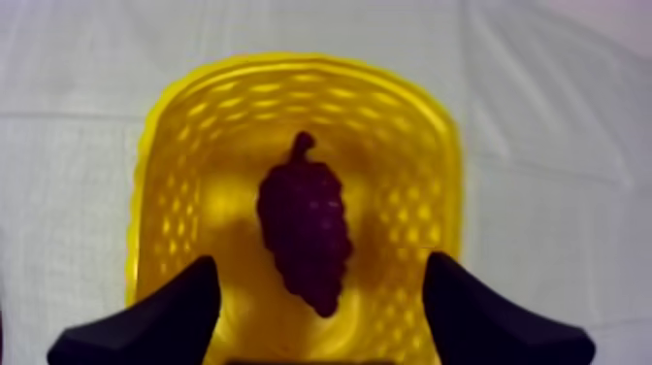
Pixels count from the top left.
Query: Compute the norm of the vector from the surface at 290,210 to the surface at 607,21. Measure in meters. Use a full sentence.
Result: The estimated distance from the surface at 607,21 to the surface at 290,210 is 0.47 m.
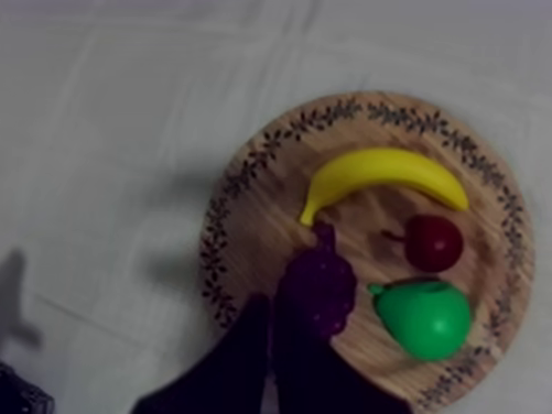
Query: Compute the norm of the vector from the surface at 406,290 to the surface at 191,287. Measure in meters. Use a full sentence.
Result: The estimated distance from the surface at 191,287 to the surface at 406,290 is 0.19 m.
